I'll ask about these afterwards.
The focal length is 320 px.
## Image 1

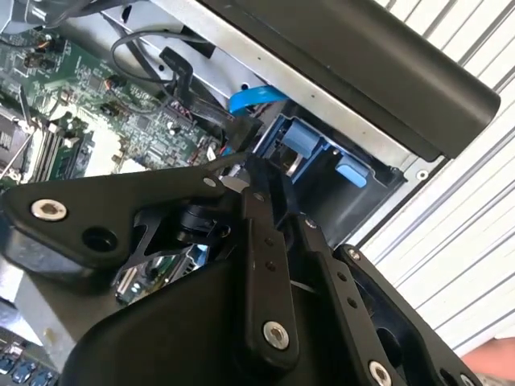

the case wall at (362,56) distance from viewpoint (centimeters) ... 13.0
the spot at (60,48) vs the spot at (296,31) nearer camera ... spot at (296,31)
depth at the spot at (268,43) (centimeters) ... 13.4
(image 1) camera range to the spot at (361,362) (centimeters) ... 6.5
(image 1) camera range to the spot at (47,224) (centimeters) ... 6.7
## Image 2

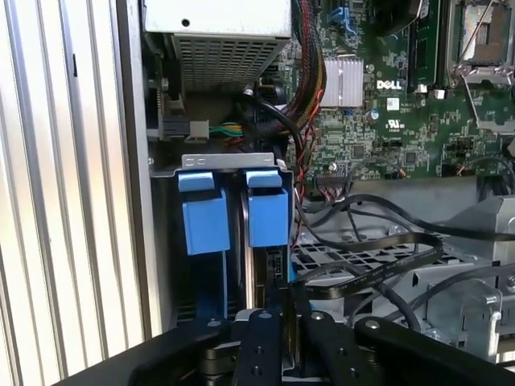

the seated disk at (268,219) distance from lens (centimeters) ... 15.9
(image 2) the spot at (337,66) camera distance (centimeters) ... 28.8
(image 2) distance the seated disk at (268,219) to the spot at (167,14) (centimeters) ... 10.0
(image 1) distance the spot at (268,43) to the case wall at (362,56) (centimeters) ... 3.9
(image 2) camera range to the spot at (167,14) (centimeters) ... 12.9
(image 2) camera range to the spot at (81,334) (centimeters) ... 29.2
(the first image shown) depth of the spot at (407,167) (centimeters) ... 14.5
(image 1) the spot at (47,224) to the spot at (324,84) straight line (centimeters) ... 11.5
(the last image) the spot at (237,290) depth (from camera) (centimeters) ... 18.9
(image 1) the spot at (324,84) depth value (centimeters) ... 13.7
